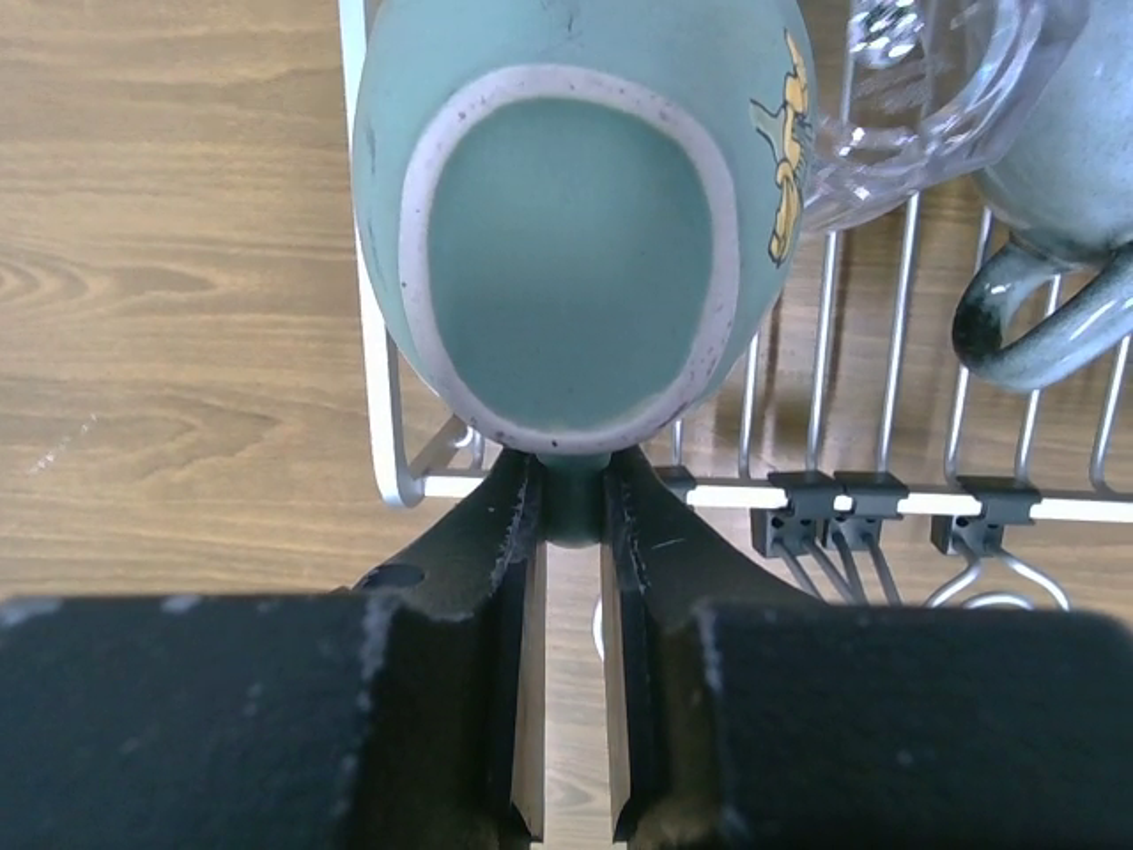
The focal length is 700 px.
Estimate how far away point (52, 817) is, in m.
0.030
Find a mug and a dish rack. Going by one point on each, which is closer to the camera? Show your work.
Mug: pixel (579, 169), depth ≈ 8.4 cm
Dish rack: pixel (816, 521), depth ≈ 23.3 cm
Compare the depths: 8.4 < 23.3
Closer to the camera: mug
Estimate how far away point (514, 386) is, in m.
0.096
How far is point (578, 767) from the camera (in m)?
0.312
